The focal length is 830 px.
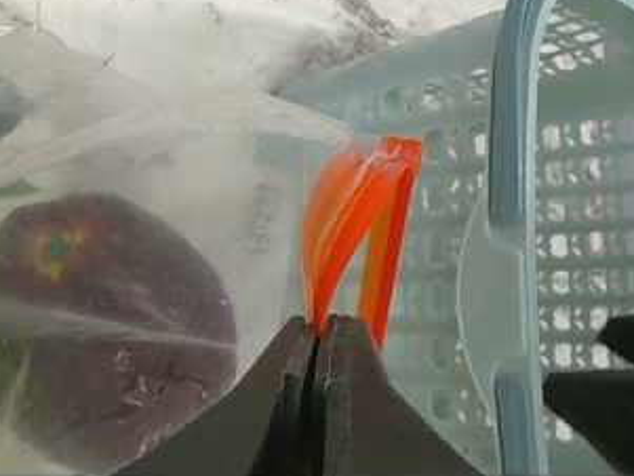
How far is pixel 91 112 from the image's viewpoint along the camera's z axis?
345 mm

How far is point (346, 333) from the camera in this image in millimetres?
130

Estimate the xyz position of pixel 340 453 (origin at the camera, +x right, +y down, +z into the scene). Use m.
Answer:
(0.002, 0.022, 0.084)

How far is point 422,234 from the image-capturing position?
347mm

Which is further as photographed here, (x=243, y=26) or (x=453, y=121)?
(x=243, y=26)

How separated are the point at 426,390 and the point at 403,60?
0.484 ft

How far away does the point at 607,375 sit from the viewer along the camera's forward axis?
31.0 centimetres

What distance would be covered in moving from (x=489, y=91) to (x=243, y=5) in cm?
17.1

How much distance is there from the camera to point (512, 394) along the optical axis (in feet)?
1.03

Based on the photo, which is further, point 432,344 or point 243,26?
point 243,26

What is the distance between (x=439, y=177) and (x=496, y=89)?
0.153 ft

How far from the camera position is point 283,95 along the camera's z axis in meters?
0.44

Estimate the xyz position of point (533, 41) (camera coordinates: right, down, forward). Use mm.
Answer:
(83, -75, 311)

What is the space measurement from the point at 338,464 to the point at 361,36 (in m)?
0.46

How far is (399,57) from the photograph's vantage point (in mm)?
375

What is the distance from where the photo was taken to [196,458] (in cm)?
8.4

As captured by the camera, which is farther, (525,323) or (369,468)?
(525,323)
